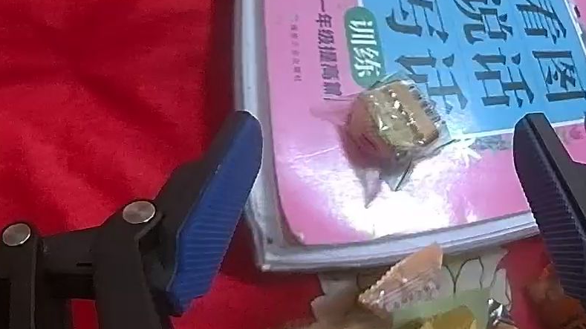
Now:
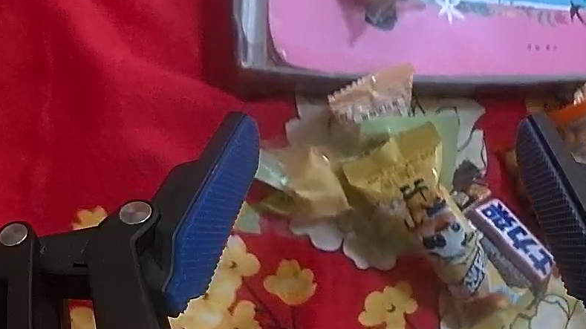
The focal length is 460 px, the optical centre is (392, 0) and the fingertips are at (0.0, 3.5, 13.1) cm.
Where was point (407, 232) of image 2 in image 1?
out of view
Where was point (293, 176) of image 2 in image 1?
out of view
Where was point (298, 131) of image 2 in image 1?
[324, 306]
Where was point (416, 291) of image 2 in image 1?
out of view
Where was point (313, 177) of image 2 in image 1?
out of view
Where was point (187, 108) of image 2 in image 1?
[209, 303]
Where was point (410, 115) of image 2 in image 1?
[441, 290]
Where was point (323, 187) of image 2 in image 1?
out of view
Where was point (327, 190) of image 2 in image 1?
out of view
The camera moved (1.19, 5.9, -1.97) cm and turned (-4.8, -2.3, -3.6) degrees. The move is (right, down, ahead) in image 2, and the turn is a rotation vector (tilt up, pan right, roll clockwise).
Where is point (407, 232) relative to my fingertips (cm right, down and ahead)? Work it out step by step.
Same point in image 1: out of view, so can't triangulate
Depth ≈ 16.8 cm
Right of the camera ≈ 0.6 cm
Down from the camera ≈ 9.3 cm
Offset = (right, down, depth) - fingertips = (0.6, 9.3, 16.8) - (0.0, 3.5, 13.1) = (0.6, 5.8, 3.7) cm
Would the fingertips close on that exact spot? no
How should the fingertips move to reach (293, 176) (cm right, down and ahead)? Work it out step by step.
Same point in image 1: out of view, so can't triangulate
Depth ≈ 17.4 cm
Right of the camera ≈ -4.0 cm
Down from the camera ≈ 7.2 cm
Offset = (right, down, depth) - fingertips = (-4.0, 7.2, 17.4) - (0.0, 3.5, 13.1) = (-4.0, 3.7, 4.3) cm
Would the fingertips close on that exact spot? no
